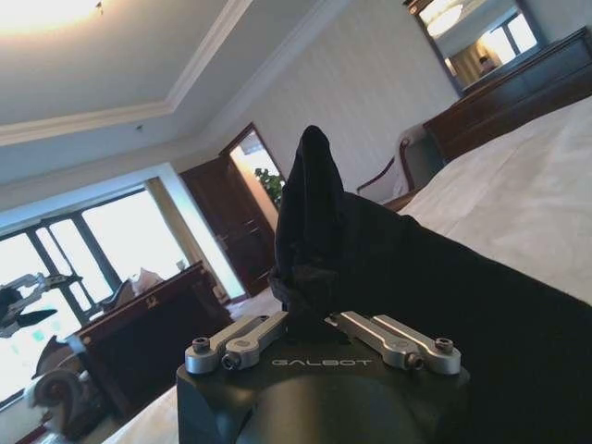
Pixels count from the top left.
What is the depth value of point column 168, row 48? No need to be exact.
3.2m
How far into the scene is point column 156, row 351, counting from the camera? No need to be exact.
3.0m
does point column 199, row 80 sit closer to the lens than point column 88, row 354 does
no
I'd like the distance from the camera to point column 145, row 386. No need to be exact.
2.9m
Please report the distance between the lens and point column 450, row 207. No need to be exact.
0.8m
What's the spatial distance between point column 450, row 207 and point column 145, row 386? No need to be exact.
2.9m
